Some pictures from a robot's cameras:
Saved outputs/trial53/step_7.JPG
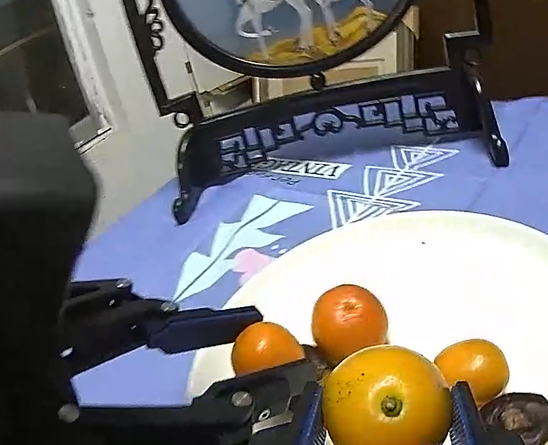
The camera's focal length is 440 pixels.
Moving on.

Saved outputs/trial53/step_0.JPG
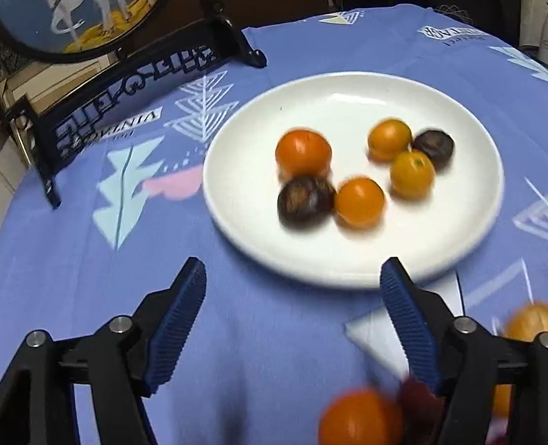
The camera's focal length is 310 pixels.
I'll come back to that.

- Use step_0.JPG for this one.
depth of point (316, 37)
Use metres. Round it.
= 0.49
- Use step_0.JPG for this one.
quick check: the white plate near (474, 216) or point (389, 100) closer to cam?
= white plate near (474, 216)
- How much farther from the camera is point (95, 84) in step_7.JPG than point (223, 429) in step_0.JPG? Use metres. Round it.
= 1.18
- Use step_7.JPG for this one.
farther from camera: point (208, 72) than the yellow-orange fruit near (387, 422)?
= Yes.
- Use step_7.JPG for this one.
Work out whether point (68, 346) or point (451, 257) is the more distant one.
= point (451, 257)
